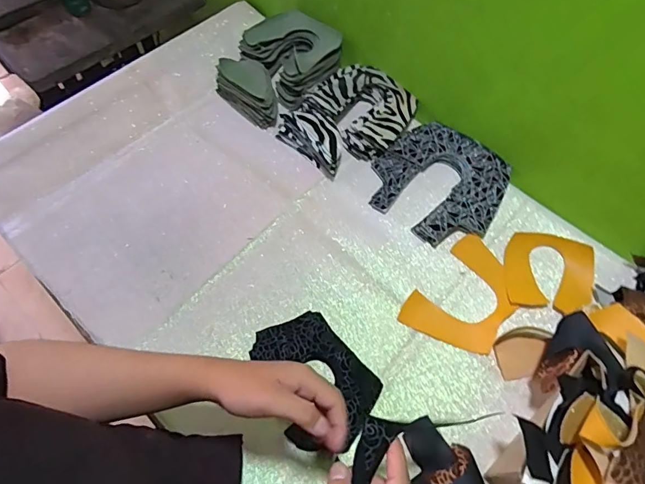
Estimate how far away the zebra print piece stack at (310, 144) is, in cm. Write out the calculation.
Edges: (281, 114), (339, 159)
True size ≈ 11.9 cm
Apparent size = √((339 − 281)² + (159 − 114)²) = 73 px
Focal length ≈ 440 px
Depth = focal length × true size / apparent size = 440 × 11.9 / 73 = 71.7 cm
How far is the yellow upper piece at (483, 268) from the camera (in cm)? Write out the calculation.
Edges: (479, 238), (424, 335)
True size ≈ 15.2 cm
Apparent size = √((479 − 424)² + (335 − 238)²) = 112 px
Depth = focal length × true size / apparent size = 440 × 15.2 / 112 = 59.7 cm
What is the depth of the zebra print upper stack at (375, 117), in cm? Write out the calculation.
Edges: (330, 74), (396, 140)
True size ≈ 15.6 cm
Apparent size = √((396 − 330)² + (140 − 74)²) = 93 px
Depth = focal length × true size / apparent size = 440 × 15.6 / 93 = 73.8 cm
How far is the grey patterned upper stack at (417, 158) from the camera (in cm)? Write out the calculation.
Edges: (374, 159), (487, 230)
True size ≈ 20.7 cm
Apparent size = √((487 − 374)² + (230 − 159)²) = 133 px
Depth = focal length × true size / apparent size = 440 × 20.7 / 133 = 68.5 cm
